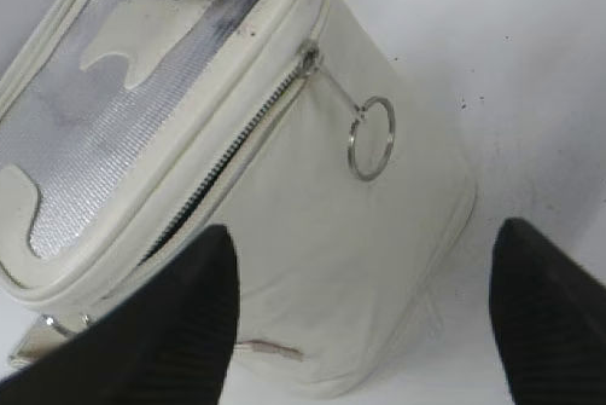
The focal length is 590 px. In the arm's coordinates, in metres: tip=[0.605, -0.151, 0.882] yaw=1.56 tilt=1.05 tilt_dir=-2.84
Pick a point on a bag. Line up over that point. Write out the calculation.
Bag: pixel (345, 255)
Going straight down, the gripper lands at: (548, 389)
Gap right in the picture ~ -0.061 m
Gap up in the picture ~ 0.047 m
Picture right, in the arm's axes = (cos(yaw), sin(yaw)) = (cos(1.56), sin(1.56)) = (0.011, 1.000)
Picture up, in the arm's axes = (-sin(yaw), cos(yaw)) = (-1.000, 0.011)
Move = gap right * picture right + gap up * picture up = -0.061 * (0.011, 1.000) + 0.047 * (-1.000, 0.011) = (-0.048, -0.060) m
New position = tip + move = (0.605, -0.151) + (-0.048, -0.060) = (0.557, -0.211) m
Length of the move = sqrt((-0.048)**2 + (-0.060)**2) = 0.077 m
Lined up before moving (within 0.02 m)? 0.077 >= 0.02, so no
